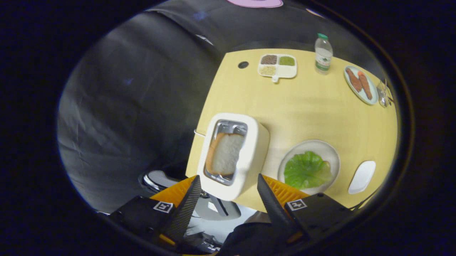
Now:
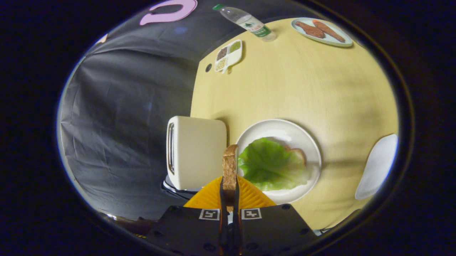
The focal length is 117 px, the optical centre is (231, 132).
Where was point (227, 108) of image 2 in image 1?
[269, 116]
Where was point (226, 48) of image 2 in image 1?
[275, 57]
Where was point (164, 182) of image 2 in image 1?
[146, 177]
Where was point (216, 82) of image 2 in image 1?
[256, 85]
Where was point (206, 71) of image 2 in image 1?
[239, 67]
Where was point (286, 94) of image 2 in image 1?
[325, 124]
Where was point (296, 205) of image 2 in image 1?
hidden
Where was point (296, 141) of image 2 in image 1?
[326, 158]
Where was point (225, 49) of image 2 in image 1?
[274, 57]
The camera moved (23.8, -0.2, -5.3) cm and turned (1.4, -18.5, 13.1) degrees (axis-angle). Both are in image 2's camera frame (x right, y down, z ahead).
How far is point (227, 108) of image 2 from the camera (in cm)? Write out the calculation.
Same point in image 1: (269, 116)
Lens distortion: too large to triangulate
Estimated depth ≈ 37.9 cm
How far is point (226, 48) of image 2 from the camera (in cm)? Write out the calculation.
Same point in image 1: (275, 57)
Lens distortion: too large to triangulate
Estimated depth ≈ 37.9 cm
